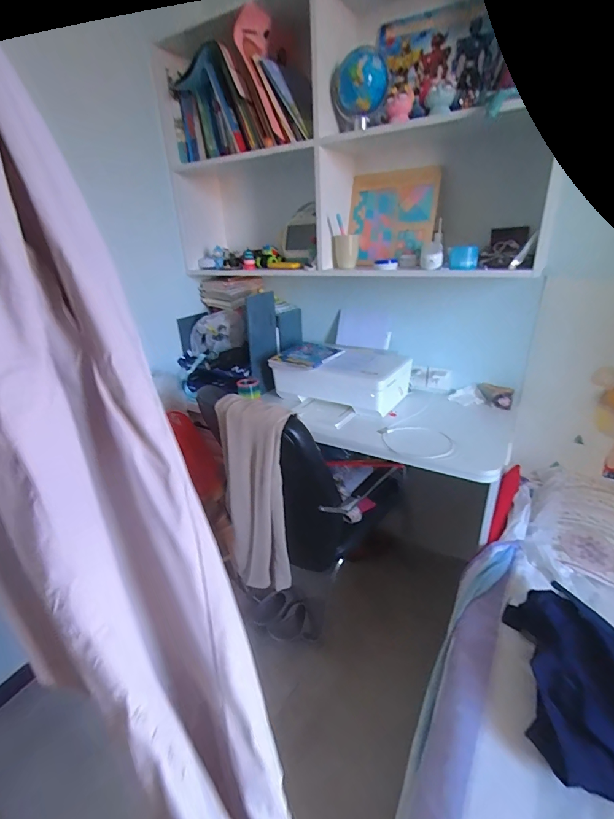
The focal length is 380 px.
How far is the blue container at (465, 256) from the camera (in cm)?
107.4
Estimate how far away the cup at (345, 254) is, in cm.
127.1
